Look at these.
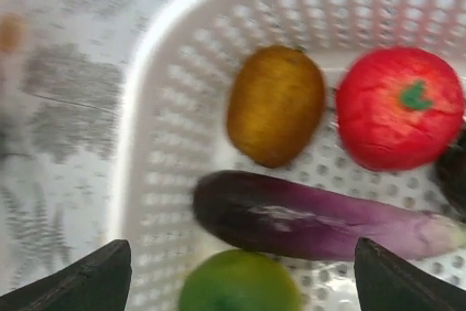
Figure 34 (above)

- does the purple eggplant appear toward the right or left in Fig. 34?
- right
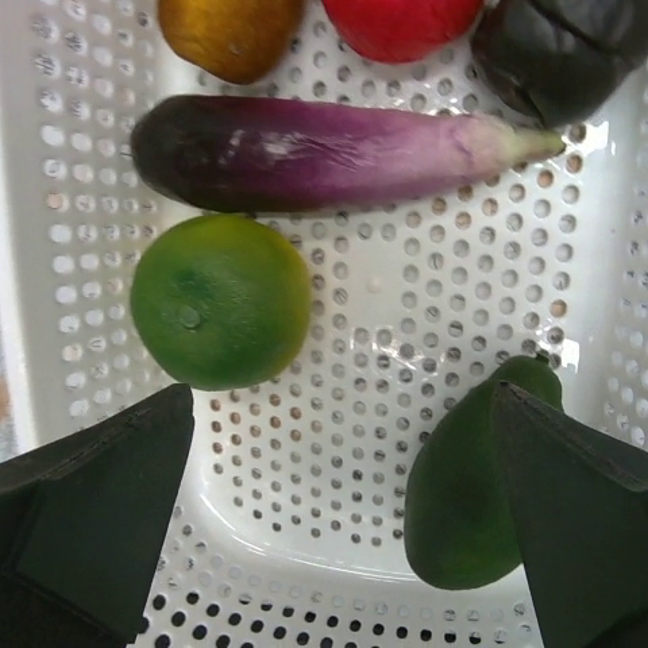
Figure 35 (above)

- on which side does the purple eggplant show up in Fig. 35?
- left
